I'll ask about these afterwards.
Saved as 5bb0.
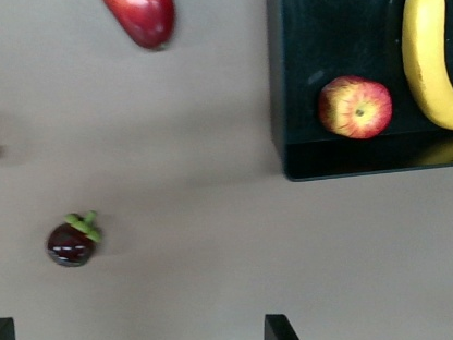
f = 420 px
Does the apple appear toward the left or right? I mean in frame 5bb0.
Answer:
right
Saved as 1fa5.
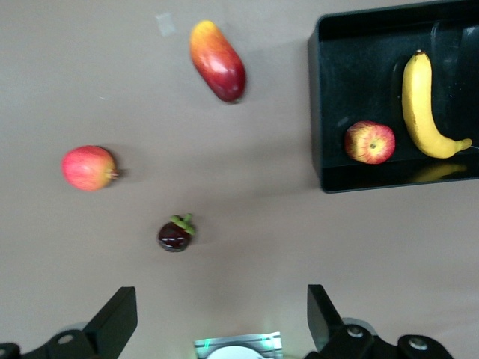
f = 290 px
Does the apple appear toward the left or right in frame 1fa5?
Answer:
right
